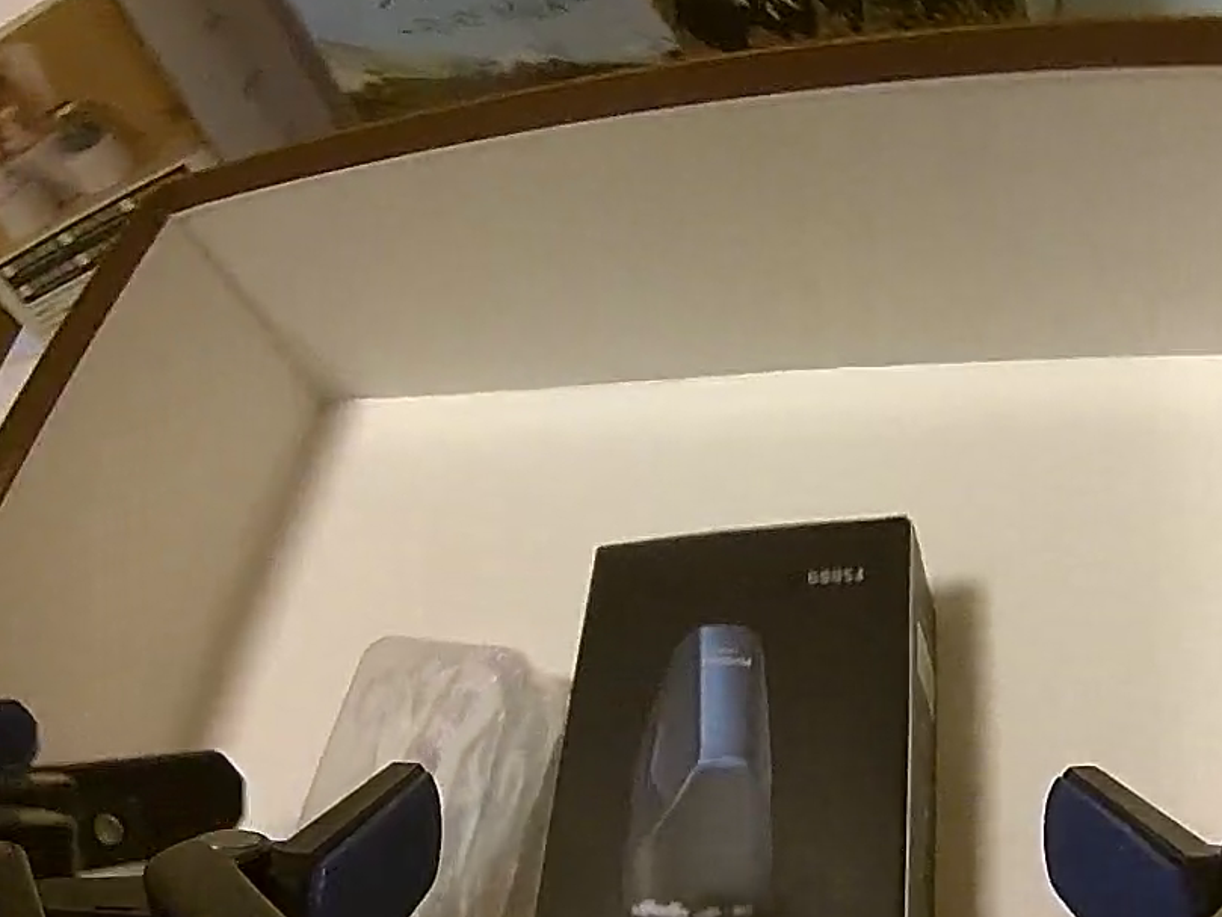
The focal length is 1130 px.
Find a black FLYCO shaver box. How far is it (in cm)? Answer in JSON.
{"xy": [733, 902], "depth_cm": 21.7}
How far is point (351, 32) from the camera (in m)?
0.393
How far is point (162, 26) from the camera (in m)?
0.358
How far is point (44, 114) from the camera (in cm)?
35.2
